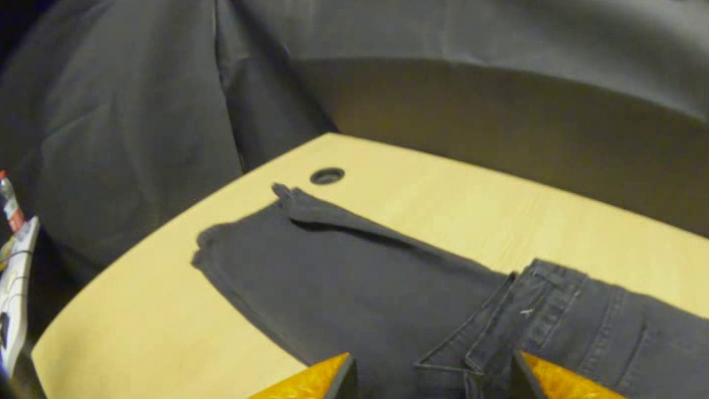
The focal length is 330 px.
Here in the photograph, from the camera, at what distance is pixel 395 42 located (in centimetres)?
41.5

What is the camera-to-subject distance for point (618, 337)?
164 mm

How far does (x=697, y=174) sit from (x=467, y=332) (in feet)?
1.21

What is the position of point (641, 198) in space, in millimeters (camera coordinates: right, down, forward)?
(384, -14, 301)

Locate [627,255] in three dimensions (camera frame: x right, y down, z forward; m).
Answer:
(0.312, 0.067, 0.261)

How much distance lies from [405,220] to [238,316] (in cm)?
22.6

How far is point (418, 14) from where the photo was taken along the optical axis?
0.36 metres

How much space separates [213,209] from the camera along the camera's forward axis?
46.4 cm

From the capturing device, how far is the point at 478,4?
11.84 inches

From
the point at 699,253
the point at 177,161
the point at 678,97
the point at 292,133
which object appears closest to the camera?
the point at 678,97

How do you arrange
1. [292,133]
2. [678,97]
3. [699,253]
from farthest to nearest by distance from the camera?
[292,133] → [699,253] → [678,97]

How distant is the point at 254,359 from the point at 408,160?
1.314 ft

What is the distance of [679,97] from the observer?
0.626 feet

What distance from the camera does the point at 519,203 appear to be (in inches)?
14.98

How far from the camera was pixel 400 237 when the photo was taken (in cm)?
32.8

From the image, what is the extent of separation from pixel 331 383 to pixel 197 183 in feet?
2.67

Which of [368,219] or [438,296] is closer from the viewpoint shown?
[438,296]

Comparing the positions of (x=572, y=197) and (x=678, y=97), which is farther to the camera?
(x=572, y=197)

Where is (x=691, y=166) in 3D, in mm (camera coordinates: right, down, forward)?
(397, -65, 218)

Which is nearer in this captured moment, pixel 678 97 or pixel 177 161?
pixel 678 97

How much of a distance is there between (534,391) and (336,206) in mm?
330

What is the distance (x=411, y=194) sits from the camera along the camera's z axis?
1.392ft

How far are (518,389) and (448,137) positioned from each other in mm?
432
